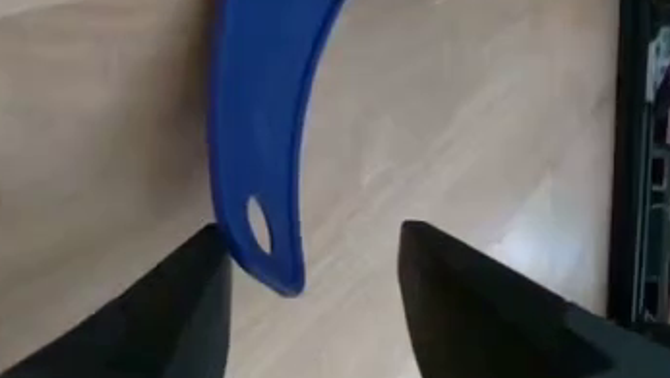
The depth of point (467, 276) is 3.4 in.
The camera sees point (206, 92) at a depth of 4.0 in.
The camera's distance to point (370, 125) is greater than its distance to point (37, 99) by 3.0 in.
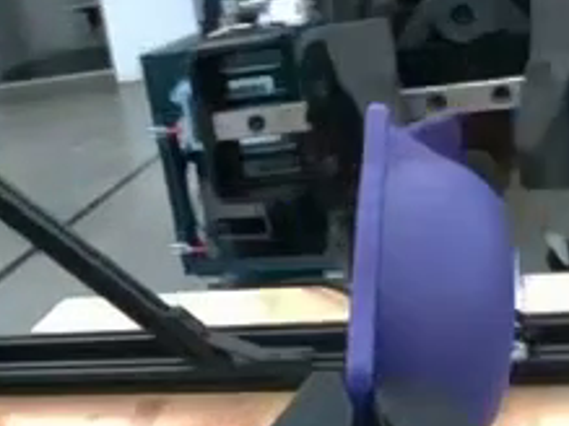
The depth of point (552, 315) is 23.8 in.
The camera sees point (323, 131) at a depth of 10.7 in.
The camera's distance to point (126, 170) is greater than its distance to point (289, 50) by 145.9 in.
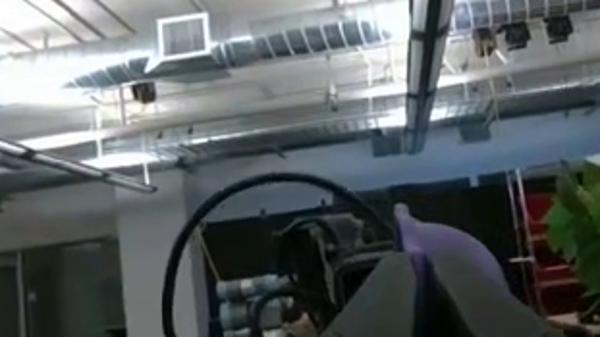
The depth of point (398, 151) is 179.4 in.
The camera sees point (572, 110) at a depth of 174.7 in.
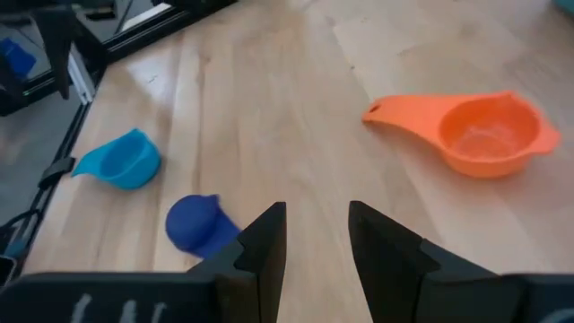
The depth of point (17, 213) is 15.1 in.
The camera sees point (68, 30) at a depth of 11.3 in.
